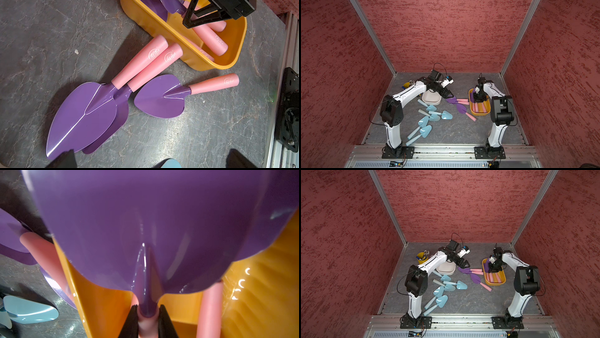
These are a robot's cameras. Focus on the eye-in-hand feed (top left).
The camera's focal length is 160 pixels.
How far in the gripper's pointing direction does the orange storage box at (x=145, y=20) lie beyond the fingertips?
Still 20.3 centimeters.

